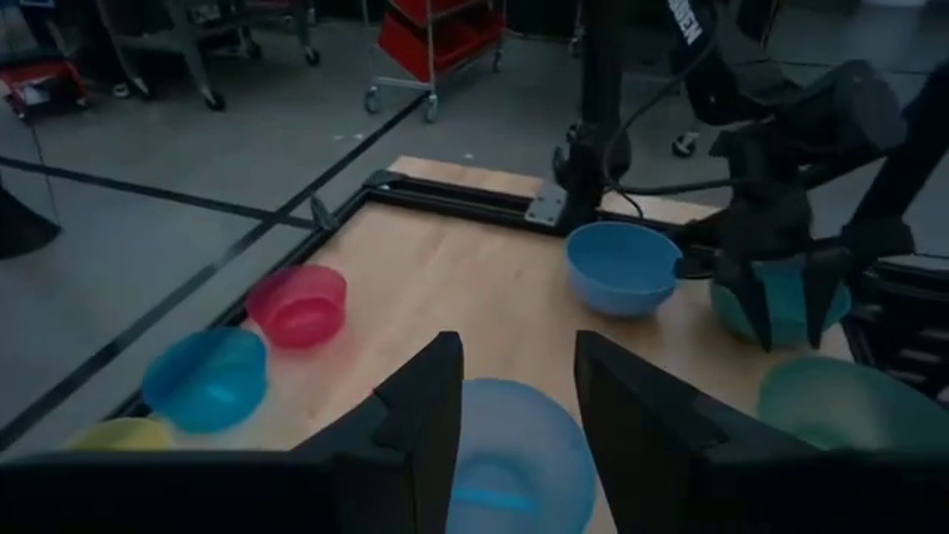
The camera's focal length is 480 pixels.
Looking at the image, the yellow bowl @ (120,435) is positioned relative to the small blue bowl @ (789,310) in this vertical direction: down.
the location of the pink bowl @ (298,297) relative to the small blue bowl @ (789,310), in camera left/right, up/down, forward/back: 59.8 centimetres to the left, 1.3 centimetres up and 5.5 centimetres forward
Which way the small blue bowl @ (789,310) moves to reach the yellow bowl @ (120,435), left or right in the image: left.
